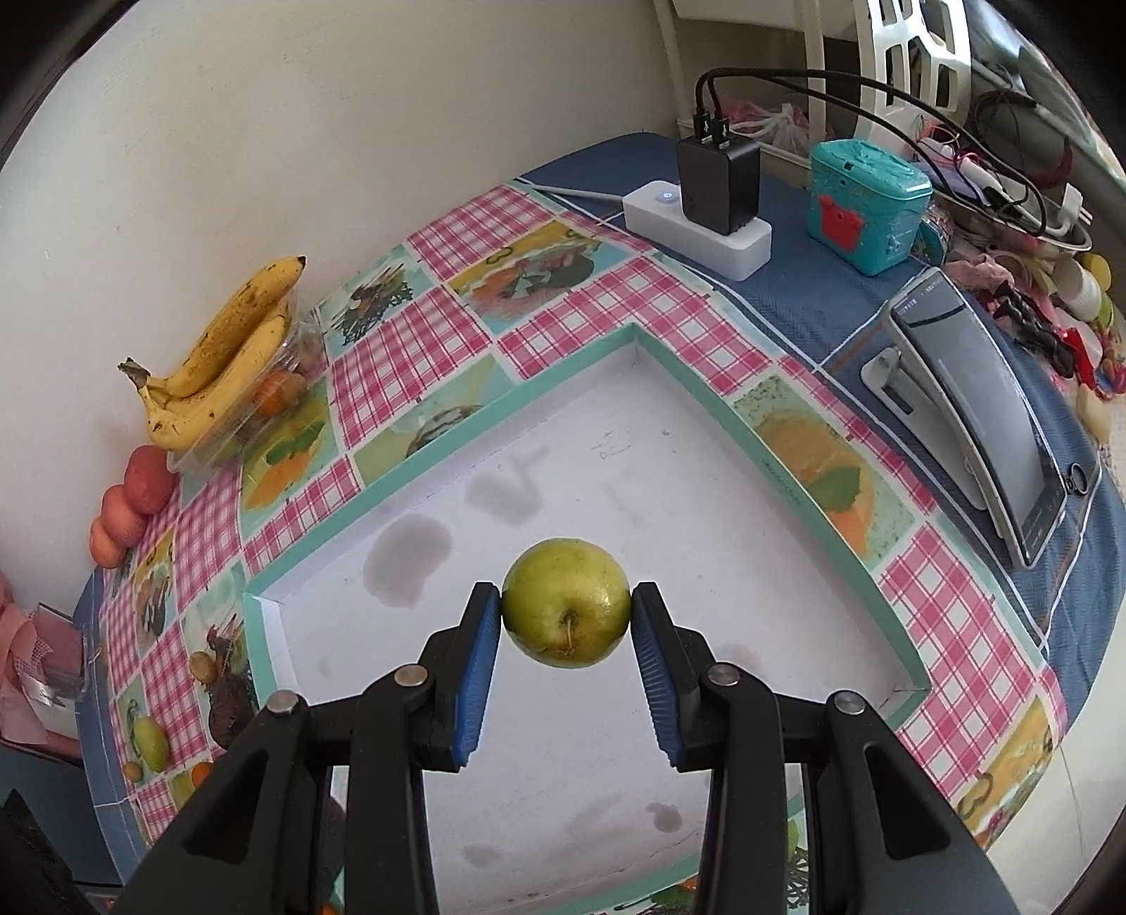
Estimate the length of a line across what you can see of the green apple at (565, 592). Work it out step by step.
Physical span ≈ 3.6 cm
Opposite edges: (565, 538), (565, 666)
Apparent span = 666 - 538 = 128 px
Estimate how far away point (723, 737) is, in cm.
6.4
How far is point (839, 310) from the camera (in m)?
0.223
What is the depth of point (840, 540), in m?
0.147
